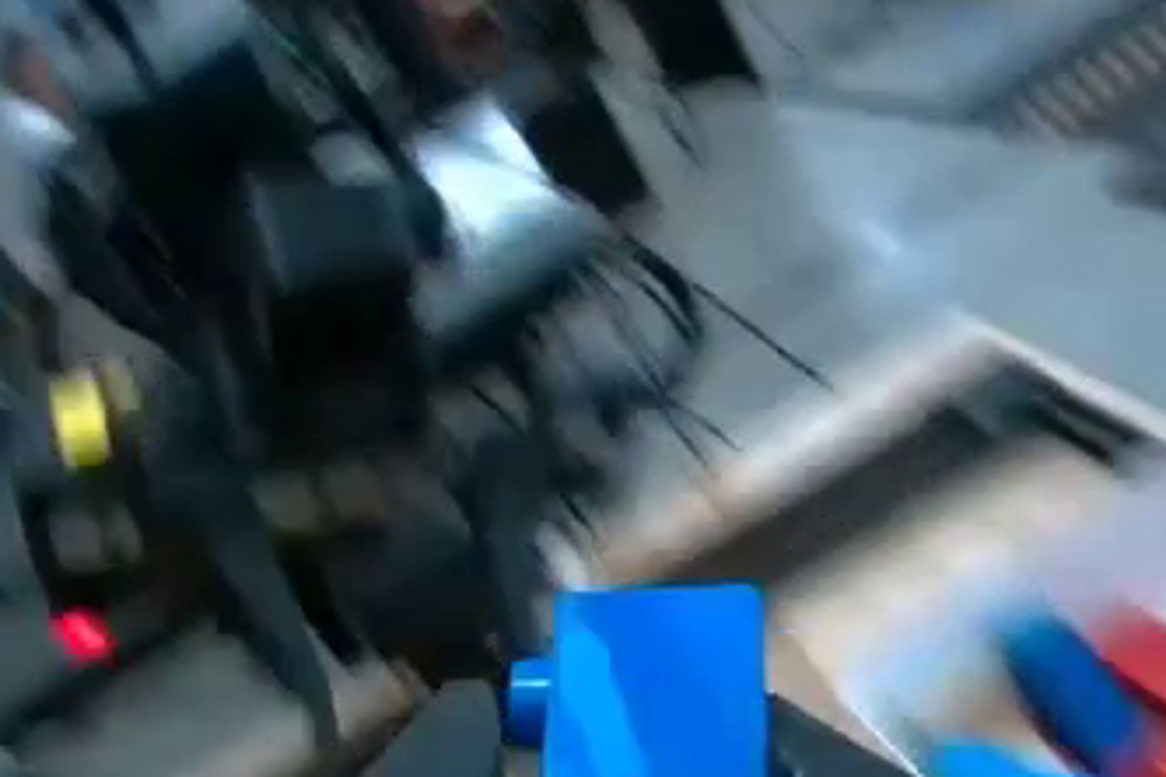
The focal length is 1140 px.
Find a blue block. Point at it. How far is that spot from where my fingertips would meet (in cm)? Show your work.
Where the fingertips would meet: pixel (624, 736), depth: about 10.9 cm
Blue block: pixel (656, 708), depth: about 9.9 cm
Forward = object depth - fingertip depth = 9.9 - 10.9 = -1.0 cm
Right of the fingertips: about 0.2 cm
Down from the fingertips: about -0.4 cm
Total distance = sqrt(forward^2 + right^2 + down^2) = sqrt((-1.0)^2 + 0.2^2 + (-0.4)^2) = 1.1 cm
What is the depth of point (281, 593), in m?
0.30
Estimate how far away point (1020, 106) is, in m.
3.17
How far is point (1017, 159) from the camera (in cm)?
297.4
